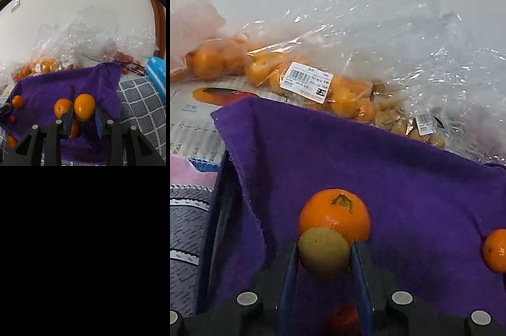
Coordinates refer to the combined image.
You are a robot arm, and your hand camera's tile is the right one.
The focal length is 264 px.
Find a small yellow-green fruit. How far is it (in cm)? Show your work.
Pixel: (323, 251)
Opposite edges: (324, 227), (324, 277)
Size in pixels = 277 - 227 = 50 px
Actual size ≈ 2.3 cm
Depth = focal length × actual size / size in pixels = 264 × 2.3 / 50 = 12.1 cm
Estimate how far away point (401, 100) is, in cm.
31.2
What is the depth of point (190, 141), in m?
0.197
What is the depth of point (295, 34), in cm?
28.3
